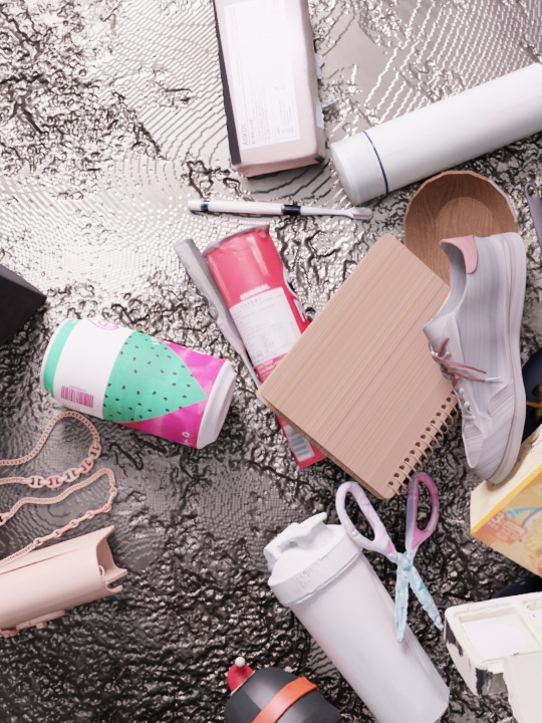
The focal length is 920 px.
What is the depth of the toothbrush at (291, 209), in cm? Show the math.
Edge pixels: (187, 206), (373, 214)
True span across the view ≈ 18.8 cm
Span in pixels = √((373 − 187)² + (214 − 206)²) = 186 px
Depth = focal length × true span / span in pixels = 920 × 18.8 / 186 = 93.0 cm
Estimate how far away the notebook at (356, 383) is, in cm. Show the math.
Edge pixels: (446, 282), (315, 445)
True span across the view ≈ 20.1 cm
Span in pixels = √((446 − 315)² + (445 − 282)²) = 209 px
Depth = focal length × true span / span in pixels = 920 × 20.1 / 209 = 88.5 cm
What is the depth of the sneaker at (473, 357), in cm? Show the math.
Edge pixels: (484, 236), (483, 481)
True span across the view ≈ 22.6 cm
Span in pixels = √((484 − 483)² + (481 − 236)²) = 245 px
Depth = focal length × true span / span in pixels = 920 × 22.6 / 245 = 84.9 cm
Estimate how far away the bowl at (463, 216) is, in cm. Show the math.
Edge pixels: (411, 251), (498, 187)
True span across the view ≈ 10.8 cm
Span in pixels = √((498 − 411)² + (251 − 187)²) = 108 px
Depth = focal length × true span / span in pixels = 920 × 10.8 / 108 = 92.0 cm
